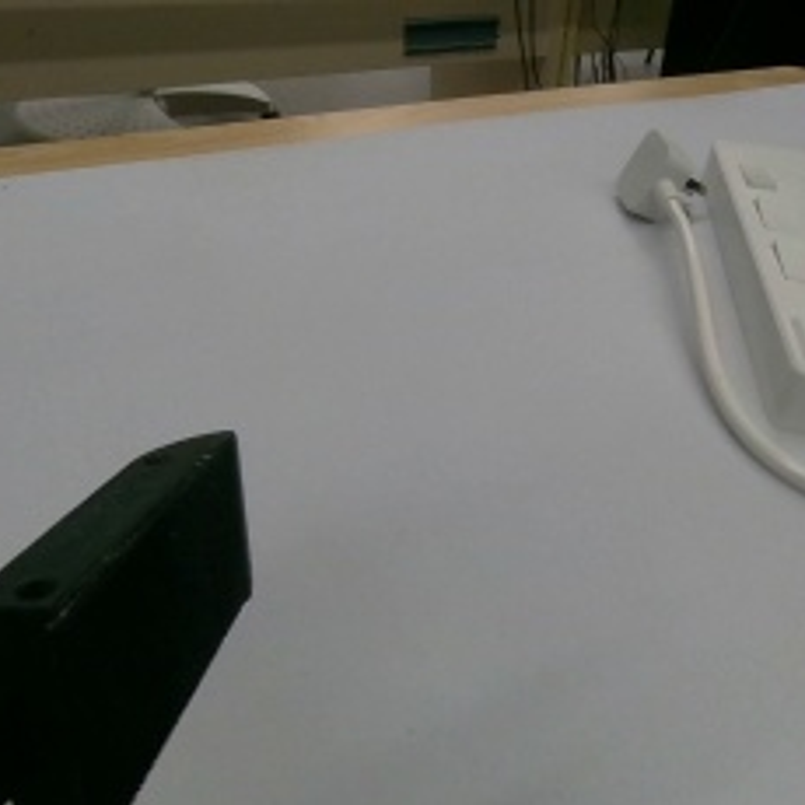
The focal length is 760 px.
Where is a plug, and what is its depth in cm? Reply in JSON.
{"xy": [659, 166], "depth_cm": 36.6}
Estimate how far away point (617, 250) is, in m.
0.358
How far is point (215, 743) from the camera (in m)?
0.165
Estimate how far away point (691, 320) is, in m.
0.314
